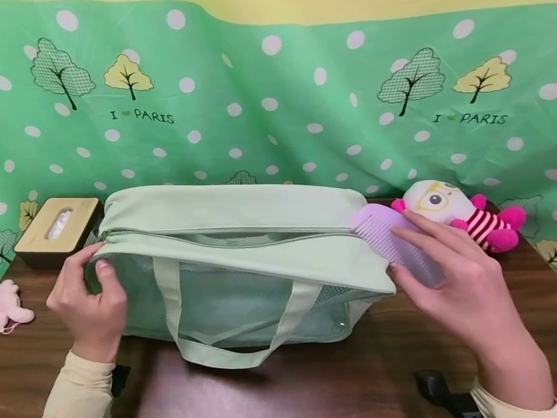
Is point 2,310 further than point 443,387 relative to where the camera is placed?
Yes

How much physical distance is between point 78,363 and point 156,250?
0.156 meters

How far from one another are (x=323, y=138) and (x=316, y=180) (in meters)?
0.122

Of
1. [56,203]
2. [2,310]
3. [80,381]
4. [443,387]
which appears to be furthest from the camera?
[56,203]

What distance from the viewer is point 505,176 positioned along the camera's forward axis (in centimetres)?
72.1

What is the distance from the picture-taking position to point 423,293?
1.095 ft

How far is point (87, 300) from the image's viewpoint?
30.1 centimetres

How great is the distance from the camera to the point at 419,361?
50.6cm

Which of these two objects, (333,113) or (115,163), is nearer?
(333,113)

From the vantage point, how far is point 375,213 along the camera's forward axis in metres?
0.373

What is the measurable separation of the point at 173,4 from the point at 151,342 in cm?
55.0

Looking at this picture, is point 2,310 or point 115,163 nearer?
point 2,310

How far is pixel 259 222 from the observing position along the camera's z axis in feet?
1.237

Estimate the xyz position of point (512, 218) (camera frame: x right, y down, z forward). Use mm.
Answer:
(407, 19, 654)

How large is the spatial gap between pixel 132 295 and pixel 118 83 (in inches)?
14.86

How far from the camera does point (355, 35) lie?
0.502 m

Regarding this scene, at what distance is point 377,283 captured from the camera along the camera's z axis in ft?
1.113

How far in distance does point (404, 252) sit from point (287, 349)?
9.99 inches

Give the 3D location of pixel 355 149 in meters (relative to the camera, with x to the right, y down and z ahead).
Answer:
(0.137, -0.121, 0.627)

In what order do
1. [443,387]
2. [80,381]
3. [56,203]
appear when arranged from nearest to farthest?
[80,381], [443,387], [56,203]

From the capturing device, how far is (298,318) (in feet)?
1.154

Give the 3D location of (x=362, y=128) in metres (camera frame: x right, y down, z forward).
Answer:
(0.145, -0.157, 0.603)

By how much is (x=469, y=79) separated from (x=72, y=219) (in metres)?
0.758
